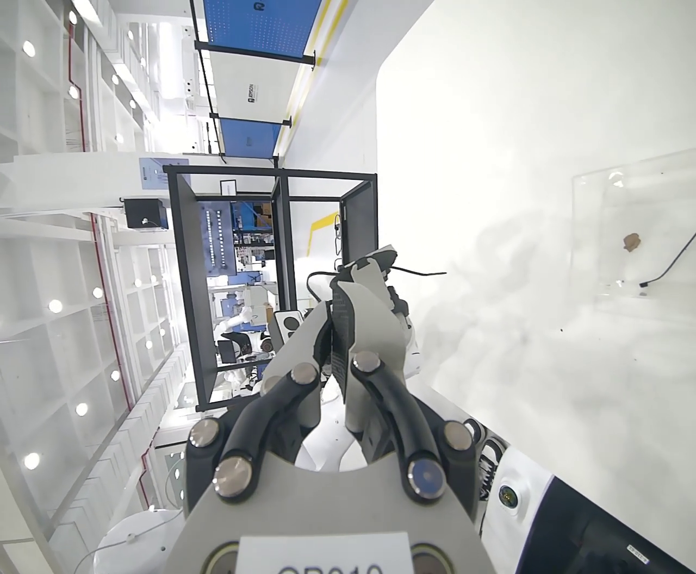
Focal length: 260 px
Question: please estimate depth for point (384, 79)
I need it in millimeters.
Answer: 522 millimeters

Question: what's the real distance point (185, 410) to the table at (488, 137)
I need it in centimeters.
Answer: 545.3 centimeters

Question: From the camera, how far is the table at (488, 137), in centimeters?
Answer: 31.0 centimeters

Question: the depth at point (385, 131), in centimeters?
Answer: 53.0 centimeters

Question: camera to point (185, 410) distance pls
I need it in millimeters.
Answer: 4301 millimeters

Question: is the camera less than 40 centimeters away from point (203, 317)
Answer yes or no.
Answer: no

